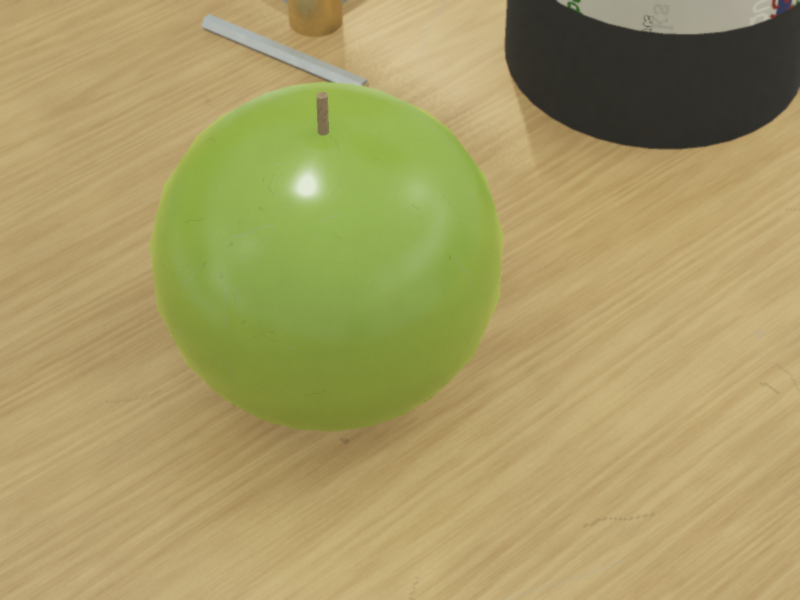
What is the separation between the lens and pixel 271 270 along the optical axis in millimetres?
395

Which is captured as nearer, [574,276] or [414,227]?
[414,227]

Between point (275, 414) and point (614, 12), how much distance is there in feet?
0.494

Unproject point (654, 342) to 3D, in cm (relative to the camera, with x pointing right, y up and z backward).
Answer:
(6.4, -1.1, -46.7)

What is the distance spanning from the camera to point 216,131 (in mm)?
418

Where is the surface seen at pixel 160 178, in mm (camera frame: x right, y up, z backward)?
(-66, 33, -510)

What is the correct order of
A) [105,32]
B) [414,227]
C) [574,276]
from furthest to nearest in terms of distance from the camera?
[105,32] > [574,276] > [414,227]

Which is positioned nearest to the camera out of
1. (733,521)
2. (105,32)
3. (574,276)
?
(733,521)

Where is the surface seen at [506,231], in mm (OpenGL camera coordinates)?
(28, 18, -496)

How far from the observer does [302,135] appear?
407 millimetres

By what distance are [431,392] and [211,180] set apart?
0.228 feet

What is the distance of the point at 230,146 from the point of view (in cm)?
41.0

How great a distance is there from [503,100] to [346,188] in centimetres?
14.6

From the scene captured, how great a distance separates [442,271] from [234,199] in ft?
0.156

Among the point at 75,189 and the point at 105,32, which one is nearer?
the point at 75,189

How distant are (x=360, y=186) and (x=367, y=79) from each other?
148 millimetres

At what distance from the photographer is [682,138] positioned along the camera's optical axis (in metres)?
0.517

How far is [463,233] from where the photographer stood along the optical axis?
1.338 feet

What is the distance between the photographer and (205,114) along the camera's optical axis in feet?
1.737

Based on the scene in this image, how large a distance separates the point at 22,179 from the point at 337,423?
0.462ft

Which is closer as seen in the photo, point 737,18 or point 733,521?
point 733,521

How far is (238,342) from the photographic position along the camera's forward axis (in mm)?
403

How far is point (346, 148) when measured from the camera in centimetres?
40.4
